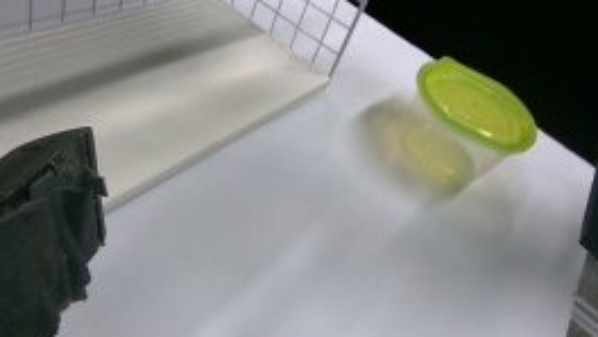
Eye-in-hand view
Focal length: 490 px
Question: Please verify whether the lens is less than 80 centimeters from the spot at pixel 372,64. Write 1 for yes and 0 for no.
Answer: 1

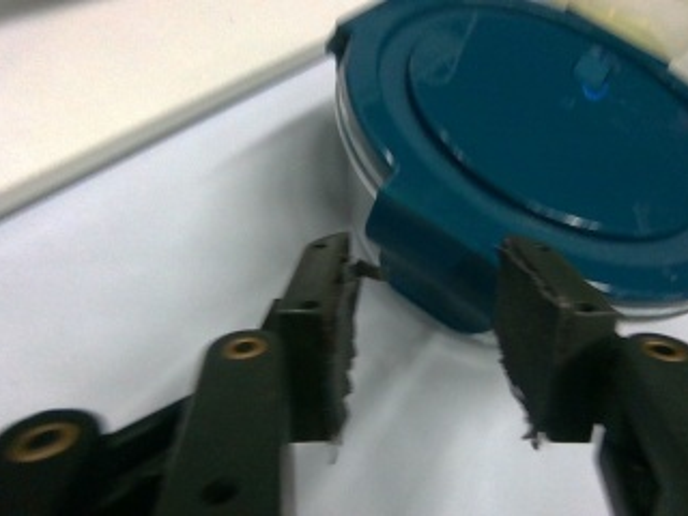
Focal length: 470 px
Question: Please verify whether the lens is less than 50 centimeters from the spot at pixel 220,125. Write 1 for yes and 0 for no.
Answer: 1

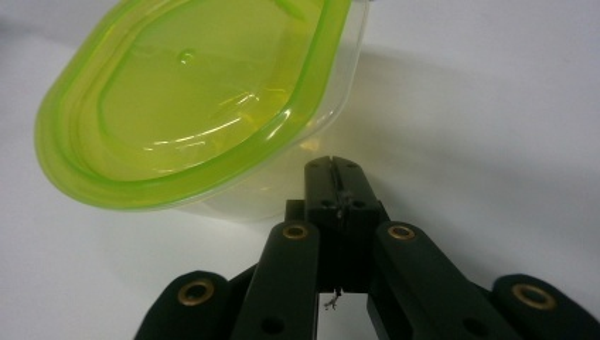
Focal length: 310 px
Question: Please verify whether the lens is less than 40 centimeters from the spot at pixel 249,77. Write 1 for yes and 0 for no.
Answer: 1

